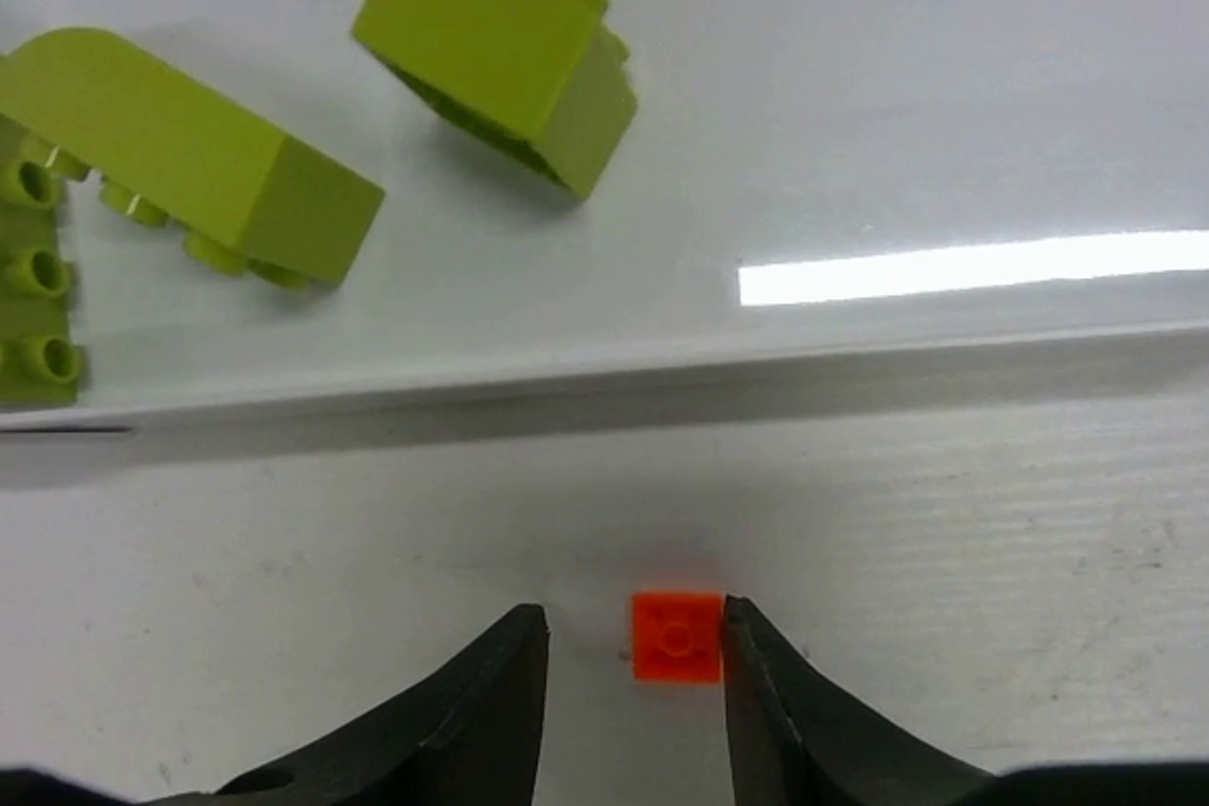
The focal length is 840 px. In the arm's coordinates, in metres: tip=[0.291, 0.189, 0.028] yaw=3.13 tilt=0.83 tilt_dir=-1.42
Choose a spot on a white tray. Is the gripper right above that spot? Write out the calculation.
White tray: at (842, 131)
Where the gripper would land: (635, 618)
Offset right in the picture ≈ 0.036 m
Offset up in the picture ≈ 0.082 m
Picture right, in the arm's axes = (cos(yaw), sin(yaw)) = (cos(3.13), sin(3.13)) = (-1.000, 0.012)
Picture up, in the arm's axes = (-sin(yaw), cos(yaw)) = (-0.012, -1.000)
Move = offset right * picture right + offset up * picture up = 0.036 * (-1.000, 0.012) + 0.082 * (-0.012, -1.000) = (-0.037, -0.082) m
Goal = tip + move = (0.291, 0.189) + (-0.037, -0.082) = (0.254, 0.107) m
Length of the move = sqrt((-0.037)^2 + (-0.082)^2) = 0.090 m
Lined up (within 0.02 m)? 0.090 >= 0.02, so no
